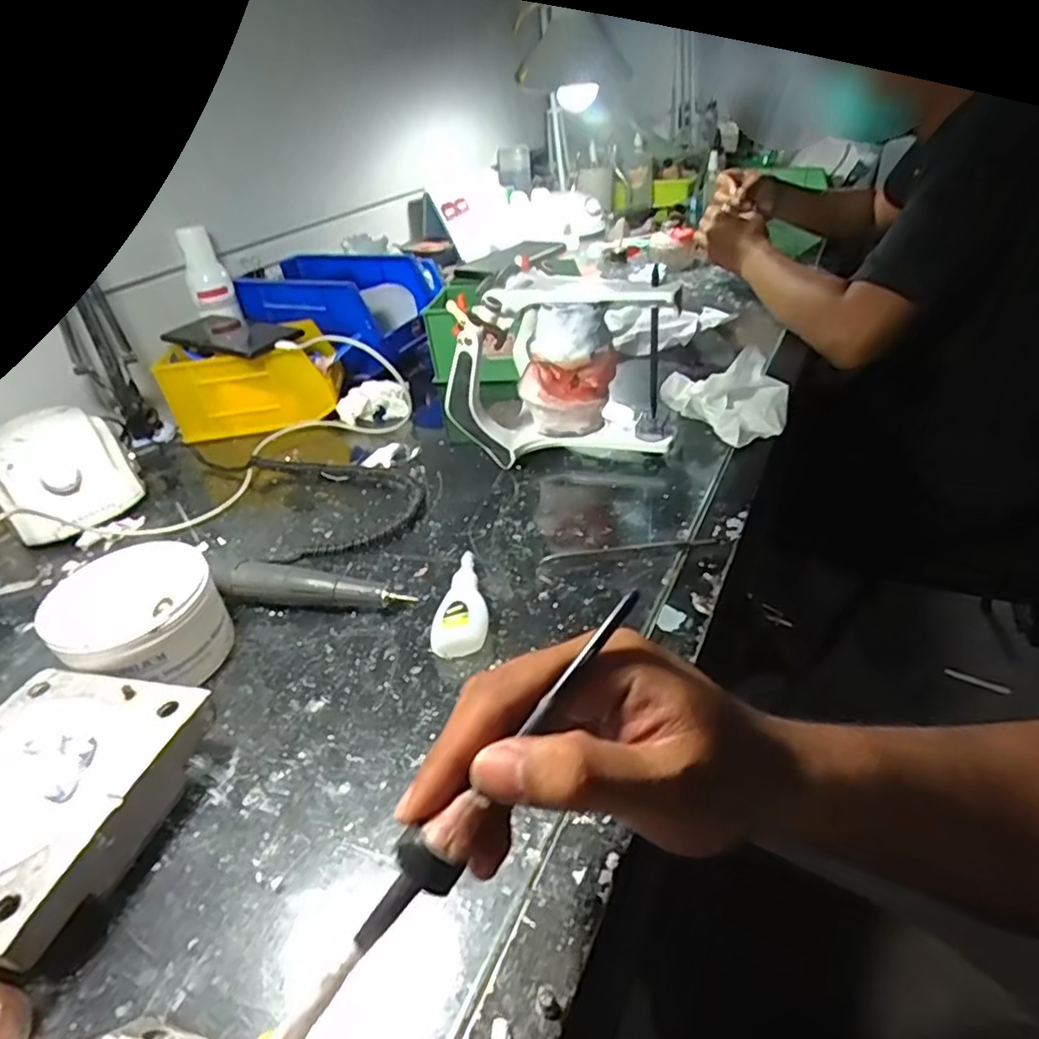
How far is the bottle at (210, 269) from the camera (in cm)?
74.5
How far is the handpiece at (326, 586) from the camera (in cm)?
44.3
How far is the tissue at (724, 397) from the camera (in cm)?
58.4
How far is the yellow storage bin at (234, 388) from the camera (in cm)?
70.3
